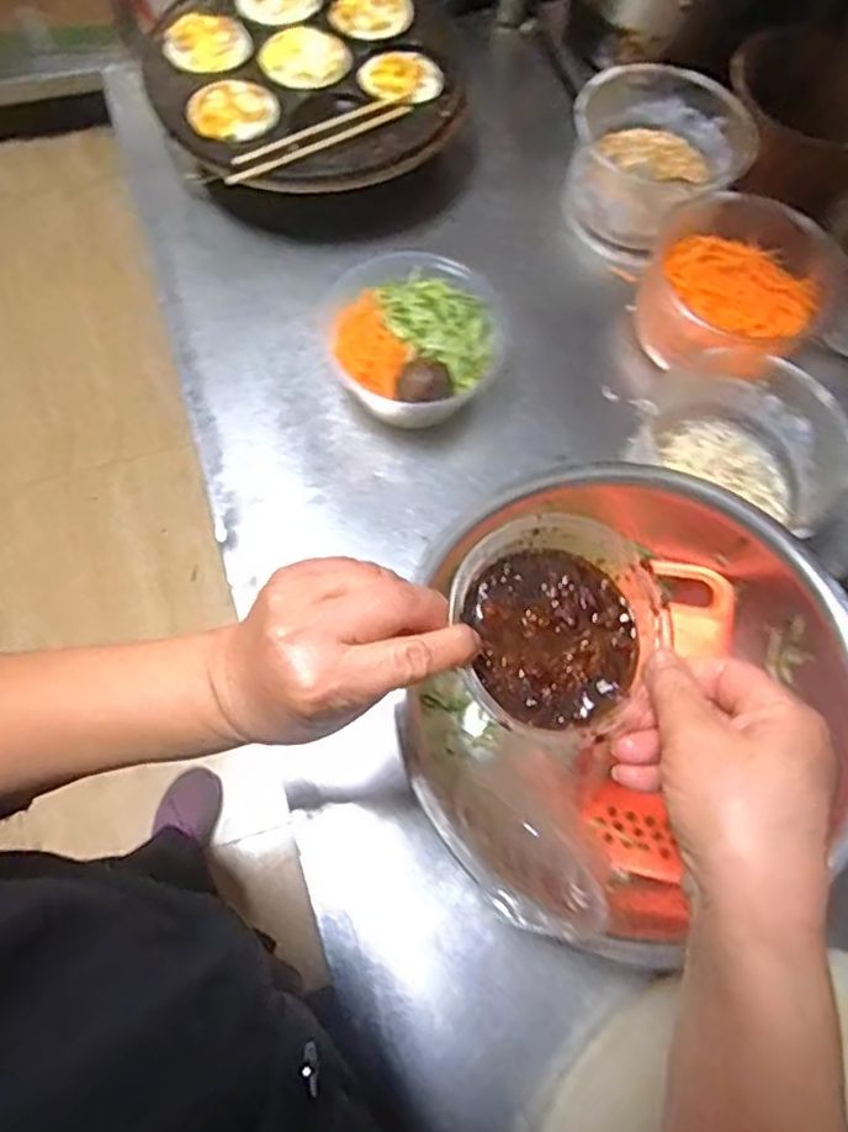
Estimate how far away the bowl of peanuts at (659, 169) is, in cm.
79.3
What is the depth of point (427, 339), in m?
0.641
